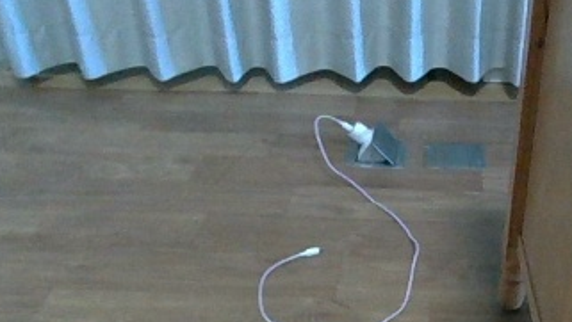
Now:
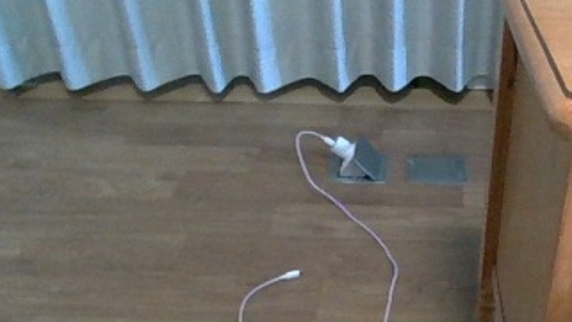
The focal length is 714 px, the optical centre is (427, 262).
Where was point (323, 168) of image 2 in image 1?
[341, 153]
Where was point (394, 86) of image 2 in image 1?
[411, 77]
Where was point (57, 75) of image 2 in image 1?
[75, 66]
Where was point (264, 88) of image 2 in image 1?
[281, 78]
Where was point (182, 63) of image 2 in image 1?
[199, 53]
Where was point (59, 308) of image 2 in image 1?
[77, 282]
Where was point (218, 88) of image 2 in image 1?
[234, 78]
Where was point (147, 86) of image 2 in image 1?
[163, 75]
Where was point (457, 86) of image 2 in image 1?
[473, 77]
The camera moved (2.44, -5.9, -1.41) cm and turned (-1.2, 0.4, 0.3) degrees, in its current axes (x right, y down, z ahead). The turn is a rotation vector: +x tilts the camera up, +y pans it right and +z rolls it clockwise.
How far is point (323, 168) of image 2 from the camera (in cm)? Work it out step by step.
Same point in image 1: (341, 153)
Lens distortion: small
With the camera's turn undone = (341, 153) rotated by (1.2, -0.4, -0.3) degrees = (335, 138)
Disparity in y = 138 - 168 = -30 px
Pixels from centre = 138 - 262 = -124 px
Depth = (focal length * move down - pixels from centre * move ahead) / disparity = (714 * (-5.9) - (-124) * (-1.41)) / (-30) = (-4212.6 - 174.84) / (-30) = -4387.44 / (-30) = 146.2 cm
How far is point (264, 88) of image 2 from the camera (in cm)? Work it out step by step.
Same point in image 1: (281, 78)
Lens distortion: small
With the camera's turn undone = (281, 78) rotated by (1.2, -0.4, -0.3) degrees = (274, 62)
Disparity in y = 62 - 88 = -26 px
Pixels from centre = 62 - 262 = -200 px
Depth = (focal length * move down - pixels from centre * move ahead) / disparity = (714 * (-5.9) - (-200) * (-1.41)) / (-26) = (-4212.6 - 282) / (-26) = -4494.6 / (-26) = 172.9 cm
